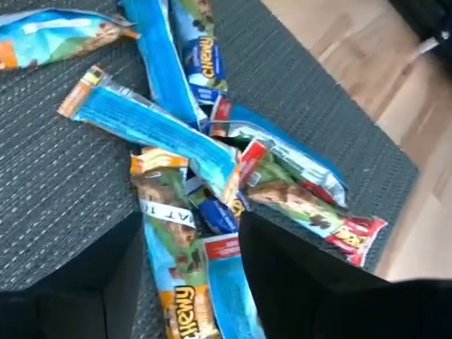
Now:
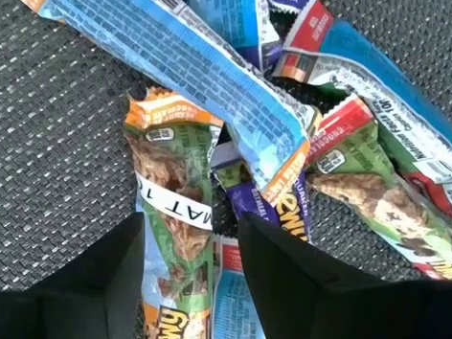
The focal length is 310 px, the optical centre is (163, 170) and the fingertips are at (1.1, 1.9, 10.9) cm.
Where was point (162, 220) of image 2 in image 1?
[164, 225]
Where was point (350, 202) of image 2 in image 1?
[272, 200]
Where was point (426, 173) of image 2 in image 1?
[309, 179]
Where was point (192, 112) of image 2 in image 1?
[169, 160]
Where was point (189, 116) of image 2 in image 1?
[167, 163]
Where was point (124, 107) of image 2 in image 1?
[126, 166]
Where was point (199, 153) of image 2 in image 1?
[178, 181]
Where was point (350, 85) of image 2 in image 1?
[250, 134]
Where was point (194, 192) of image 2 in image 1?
[180, 204]
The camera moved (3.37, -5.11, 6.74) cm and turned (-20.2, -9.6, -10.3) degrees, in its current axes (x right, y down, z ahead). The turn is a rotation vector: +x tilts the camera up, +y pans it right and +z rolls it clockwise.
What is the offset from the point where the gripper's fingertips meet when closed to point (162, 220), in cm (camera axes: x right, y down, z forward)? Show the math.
Same point in image 1: (164, 225)
Lens distortion: small
Without the rotation = (164, 225) rotated by (20.2, 9.6, 10.3) degrees = (217, 119)
Parallax in y = 119 - 220 = -101 px
Pixels from centre = 119 - 170 = -51 px
Depth = (focal length * move down - pixels from centre * move ahead) / parallax = (310 * (-5.11) - (-51) * 6.74) / (-101) = (-1584.1 - (-343.74)) / (-101) = -1240.36 / (-101) = 12.3 cm
Right of the camera = (x - centre x) * depth / focal length = (162 - 163) * 12.3 / 310 = 0.0 cm
Down from the camera = (y - centre y) * depth / focal length = (220 - 170) * 12.3 / 310 = 2.0 cm
From the fingertips = (right, down, depth) - fingertips = (0.0, 2.0, 12.3) - (1.1, 1.9, 10.9) = (-1.1, 0.1, 1.4) cm
Between the fingers? maybe
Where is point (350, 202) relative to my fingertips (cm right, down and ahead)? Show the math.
Same point in image 1: (272, 200)
Lens distortion: small
Without the rotation = (272, 200) rotated by (20.2, 9.6, 10.3) degrees = (340, 114)
Parallax in y = 114 - 202 = -88 px
Pixels from centre = 114 - 170 = -56 px
Depth = (focal length * move down - pixels from centre * move ahead) / parallax = (310 * (-5.11) - (-56) * 6.74) / (-88) = (-1584.1 - (-377.44)) / (-88) = -1206.66 / (-88) = 13.7 cm
Right of the camera = (x - centre x) * depth / focal length = (350 - 163) * 13.7 / 310 = 8.3 cm
Down from the camera = (y - centre y) * depth / focal length = (202 - 170) * 13.7 / 310 = 1.4 cm
From the fingertips = (right, down, depth) - fingertips = (8.3, 1.4, 13.7) - (1.1, 1.9, 10.9) = (7.2, -0.5, 2.8) cm
Between the fingers? no
